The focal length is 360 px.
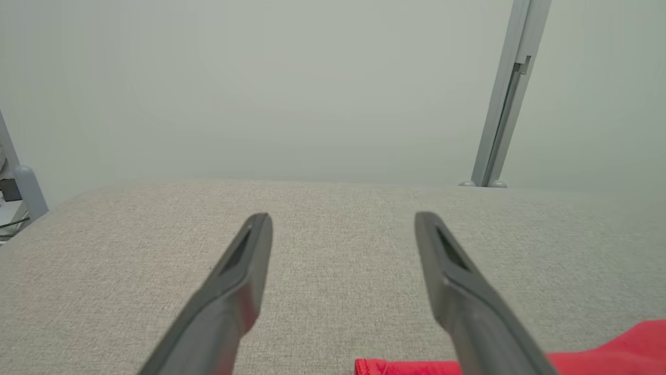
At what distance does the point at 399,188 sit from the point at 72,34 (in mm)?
662

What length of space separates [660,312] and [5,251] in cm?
57.6

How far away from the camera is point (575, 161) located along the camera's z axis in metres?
0.759

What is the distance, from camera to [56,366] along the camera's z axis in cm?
22.2

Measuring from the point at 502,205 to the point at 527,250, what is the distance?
100mm

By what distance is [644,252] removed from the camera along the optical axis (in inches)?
12.91

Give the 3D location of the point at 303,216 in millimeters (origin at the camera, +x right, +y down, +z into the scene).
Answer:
(-30, 31, 379)

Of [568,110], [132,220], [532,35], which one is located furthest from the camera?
[568,110]

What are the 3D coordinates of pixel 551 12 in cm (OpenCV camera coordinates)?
(40.3, -32.2, 63.2)

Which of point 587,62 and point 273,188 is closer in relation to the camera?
point 273,188

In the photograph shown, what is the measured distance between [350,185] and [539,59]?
1.631ft

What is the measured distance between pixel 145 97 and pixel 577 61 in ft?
2.772

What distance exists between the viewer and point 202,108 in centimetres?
72.4

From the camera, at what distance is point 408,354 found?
22.6 centimetres

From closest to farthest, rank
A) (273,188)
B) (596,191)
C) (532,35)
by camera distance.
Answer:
1. (273,188)
2. (532,35)
3. (596,191)

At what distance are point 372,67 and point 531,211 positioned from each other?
1.340 feet

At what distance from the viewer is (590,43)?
2.134ft

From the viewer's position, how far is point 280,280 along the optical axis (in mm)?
286

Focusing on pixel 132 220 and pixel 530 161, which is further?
pixel 530 161

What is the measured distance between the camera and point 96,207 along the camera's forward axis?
408 mm

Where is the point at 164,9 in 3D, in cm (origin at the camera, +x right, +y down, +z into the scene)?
(-29.6, -31.4, 64.6)

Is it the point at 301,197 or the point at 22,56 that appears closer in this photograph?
the point at 301,197

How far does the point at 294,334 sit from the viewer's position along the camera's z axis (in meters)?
0.240
